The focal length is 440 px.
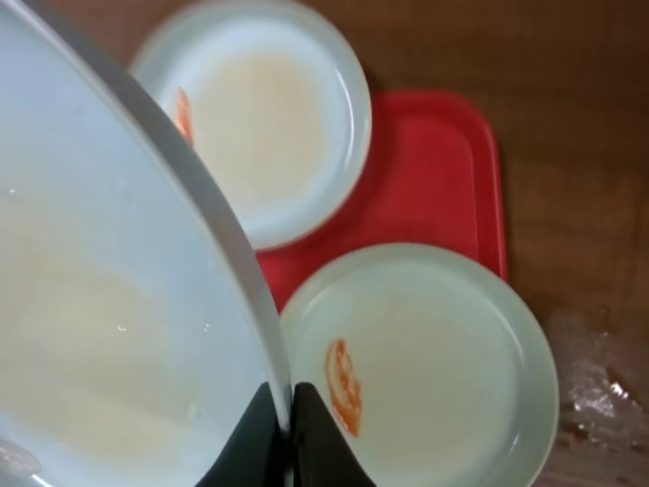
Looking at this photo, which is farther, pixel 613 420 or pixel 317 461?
pixel 613 420

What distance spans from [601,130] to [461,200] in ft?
0.382

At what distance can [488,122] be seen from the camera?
1.114 ft

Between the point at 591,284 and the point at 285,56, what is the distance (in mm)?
277

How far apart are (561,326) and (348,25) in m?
0.276

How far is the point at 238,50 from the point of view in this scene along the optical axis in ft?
1.083

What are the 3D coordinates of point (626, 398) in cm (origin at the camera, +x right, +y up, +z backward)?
(20.5, -10.6, -31.6)

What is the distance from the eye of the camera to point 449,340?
1.018 ft

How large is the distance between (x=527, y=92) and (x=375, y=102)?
115mm

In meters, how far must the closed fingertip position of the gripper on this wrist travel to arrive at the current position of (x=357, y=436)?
0.236

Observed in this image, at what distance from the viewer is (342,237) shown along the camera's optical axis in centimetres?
32.5

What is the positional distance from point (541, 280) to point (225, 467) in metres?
0.315

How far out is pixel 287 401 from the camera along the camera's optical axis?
8.2cm

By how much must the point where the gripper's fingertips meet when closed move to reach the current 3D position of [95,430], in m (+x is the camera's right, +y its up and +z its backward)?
(-0.061, -0.022, -0.032)

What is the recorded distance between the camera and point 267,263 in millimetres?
321

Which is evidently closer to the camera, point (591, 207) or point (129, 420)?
point (129, 420)

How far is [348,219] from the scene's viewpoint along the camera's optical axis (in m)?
0.327

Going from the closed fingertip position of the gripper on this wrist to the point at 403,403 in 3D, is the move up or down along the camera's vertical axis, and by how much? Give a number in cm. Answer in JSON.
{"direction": "down", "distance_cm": 7.6}

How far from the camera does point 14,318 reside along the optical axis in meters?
0.116

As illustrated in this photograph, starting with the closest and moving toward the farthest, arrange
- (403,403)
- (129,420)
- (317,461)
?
(317,461) → (129,420) → (403,403)

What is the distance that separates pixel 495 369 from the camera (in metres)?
0.303

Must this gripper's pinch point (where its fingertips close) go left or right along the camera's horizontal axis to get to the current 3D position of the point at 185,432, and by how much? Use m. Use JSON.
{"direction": "left", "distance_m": 0.029}

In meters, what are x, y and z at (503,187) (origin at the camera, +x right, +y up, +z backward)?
(0.131, 0.041, -0.333)

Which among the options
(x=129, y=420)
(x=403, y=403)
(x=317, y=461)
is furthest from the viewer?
(x=403, y=403)

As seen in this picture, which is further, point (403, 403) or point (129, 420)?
point (403, 403)

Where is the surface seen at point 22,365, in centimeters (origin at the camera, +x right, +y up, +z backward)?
(-9.0, -3.7, -12.3)

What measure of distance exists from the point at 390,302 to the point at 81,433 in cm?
22.5
